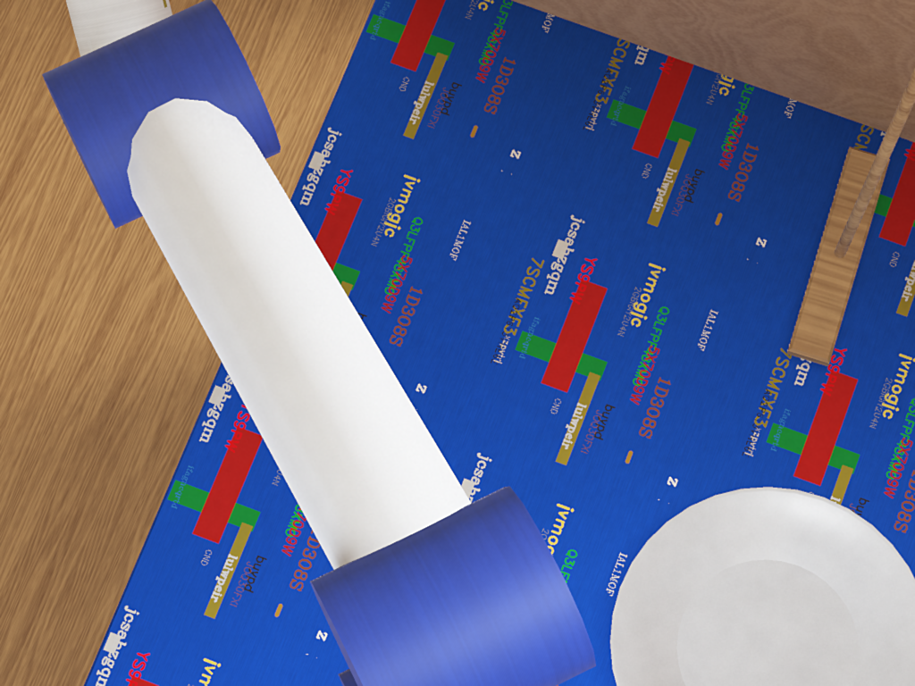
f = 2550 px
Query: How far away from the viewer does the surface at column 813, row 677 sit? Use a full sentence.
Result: The surface at column 813, row 677 appears at a camera distance of 1.73 metres.
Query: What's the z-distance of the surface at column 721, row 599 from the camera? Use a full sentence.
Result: The estimated depth of the surface at column 721, row 599 from the camera is 1.75 metres.
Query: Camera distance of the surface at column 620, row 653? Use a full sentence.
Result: From the viewpoint of this photo, the surface at column 620, row 653 is 1.72 metres away.
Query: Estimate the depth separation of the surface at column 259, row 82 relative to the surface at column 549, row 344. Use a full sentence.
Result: Measured from the camera, the surface at column 259, row 82 sits behind the surface at column 549, row 344 by 1.03 metres.
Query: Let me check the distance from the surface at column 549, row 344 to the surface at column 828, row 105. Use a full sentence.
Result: The distance from the surface at column 549, row 344 to the surface at column 828, row 105 is 0.27 metres.
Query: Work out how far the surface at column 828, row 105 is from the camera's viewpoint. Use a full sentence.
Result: From where the picture was taken, the surface at column 828, row 105 is about 1.84 metres away.
